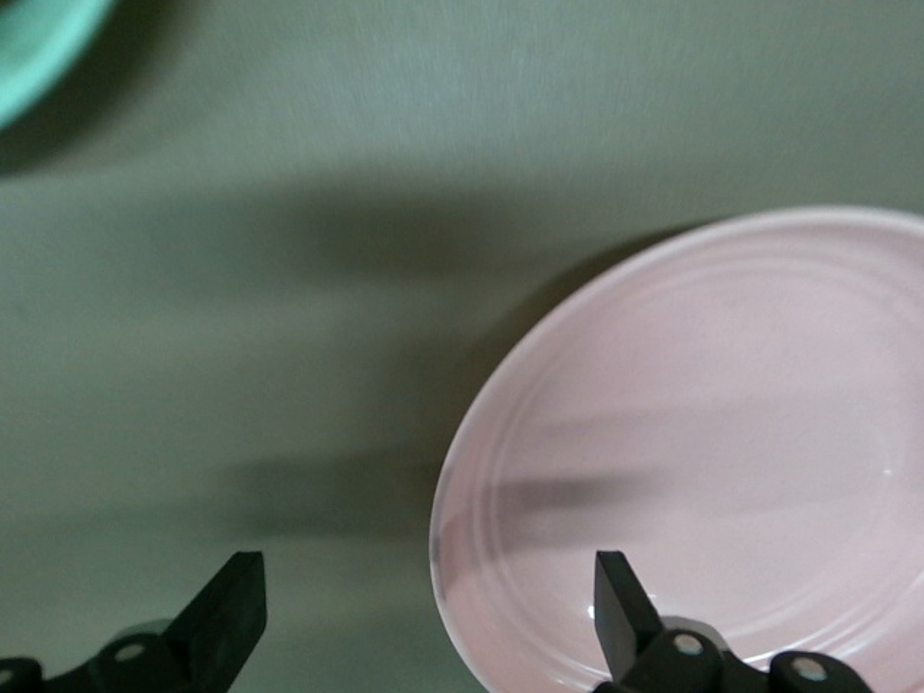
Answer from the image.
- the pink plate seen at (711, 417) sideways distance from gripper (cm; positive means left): -8.8
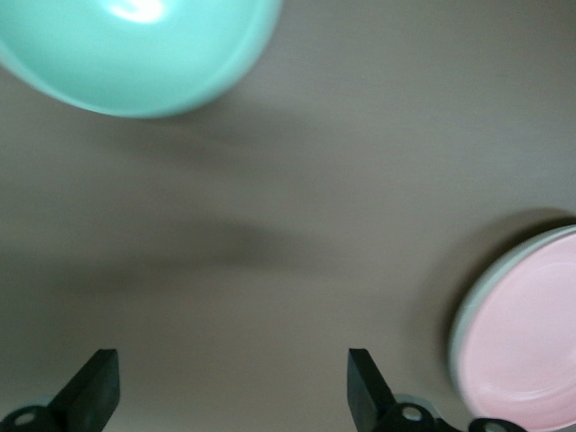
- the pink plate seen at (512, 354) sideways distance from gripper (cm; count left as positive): -23.3
